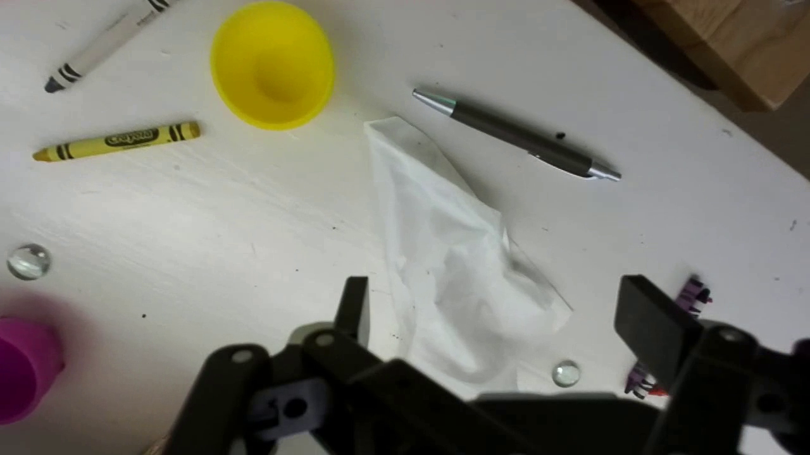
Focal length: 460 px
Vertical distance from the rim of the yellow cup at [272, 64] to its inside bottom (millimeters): 30 mm
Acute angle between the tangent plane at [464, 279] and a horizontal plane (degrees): 3 degrees
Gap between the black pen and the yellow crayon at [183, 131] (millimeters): 121 mm
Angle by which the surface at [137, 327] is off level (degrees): 0 degrees
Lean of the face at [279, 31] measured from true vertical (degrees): 35 degrees
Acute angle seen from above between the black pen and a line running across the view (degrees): 24 degrees
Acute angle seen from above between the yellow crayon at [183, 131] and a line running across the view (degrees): 10 degrees
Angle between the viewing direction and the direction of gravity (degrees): 15 degrees
